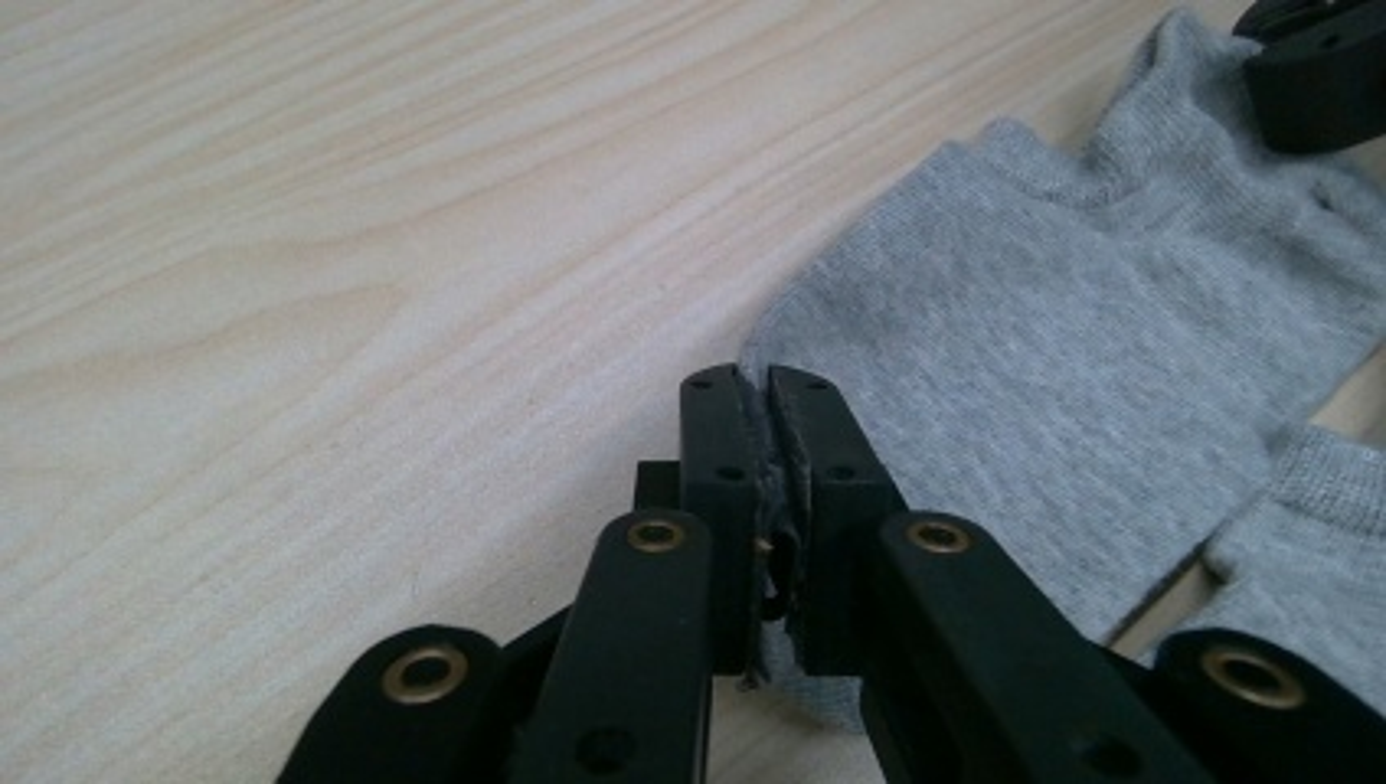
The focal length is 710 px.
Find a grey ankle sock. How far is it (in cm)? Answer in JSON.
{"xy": [1077, 318], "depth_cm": 12.0}
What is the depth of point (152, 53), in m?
0.152
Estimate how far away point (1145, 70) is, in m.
0.143
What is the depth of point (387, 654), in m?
0.061
